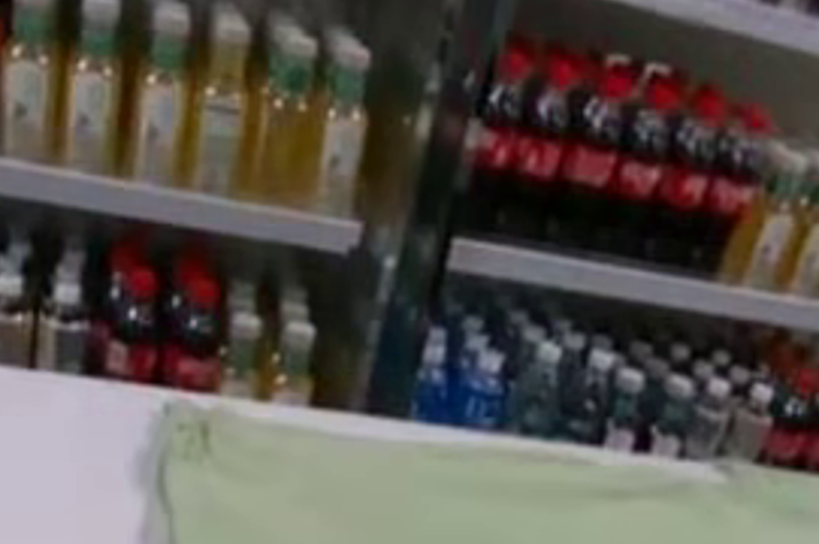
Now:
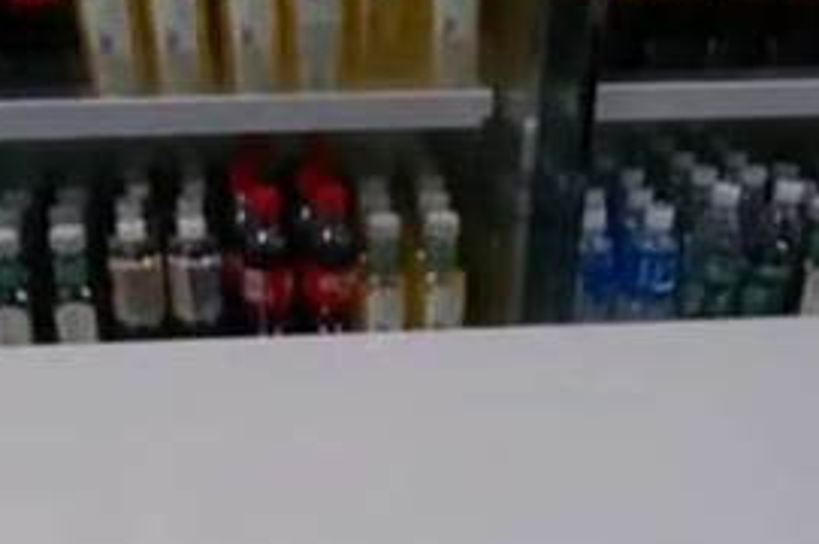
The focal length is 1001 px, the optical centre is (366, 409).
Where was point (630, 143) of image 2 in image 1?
[475, 294]
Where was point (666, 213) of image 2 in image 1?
[496, 359]
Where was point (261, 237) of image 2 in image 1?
[131, 314]
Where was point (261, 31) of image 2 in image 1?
[166, 132]
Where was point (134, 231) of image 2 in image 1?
[11, 286]
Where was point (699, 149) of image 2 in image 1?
[533, 310]
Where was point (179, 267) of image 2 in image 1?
[49, 327]
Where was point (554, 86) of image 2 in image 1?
[416, 232]
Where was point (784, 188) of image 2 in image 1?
[598, 357]
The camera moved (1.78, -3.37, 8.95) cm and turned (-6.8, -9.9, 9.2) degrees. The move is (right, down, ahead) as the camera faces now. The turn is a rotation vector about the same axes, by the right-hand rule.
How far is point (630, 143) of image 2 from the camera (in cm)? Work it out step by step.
In image 1: (475, 294)
Lens distortion: small
Without the rotation = (475, 294) rotated by (6.8, 9.9, -9.2) degrees = (628, 134)
Parallax in y = 134 - 143 = -9 px, too small to triangulate
Depth by eye ~ 136.5 cm
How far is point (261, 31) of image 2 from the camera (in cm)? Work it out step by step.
In image 1: (166, 132)
Lens distortion: small
Without the rotation = (166, 132) rotated by (6.8, 9.9, -9.2) degrees = (285, 30)
Parallax in x = 285 - 261 = 24 px
Pixels from centre = 285 - 366 = -81 px
Depth = (focal length * move right - pixels from centre * move ahead) / parallax = (1001 * 1.78 - (-81) * 8.95) / 24 = (1781.78 - (-724.95)) / 24 = 2506.73 / 24 = 104.4 cm
